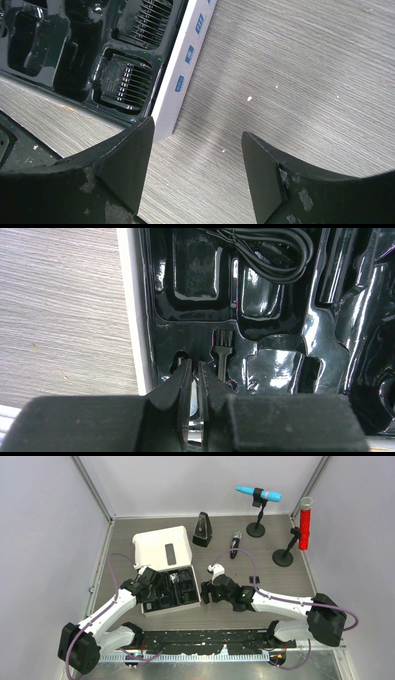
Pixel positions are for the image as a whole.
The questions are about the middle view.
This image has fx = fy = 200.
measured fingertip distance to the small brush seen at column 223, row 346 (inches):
1.0
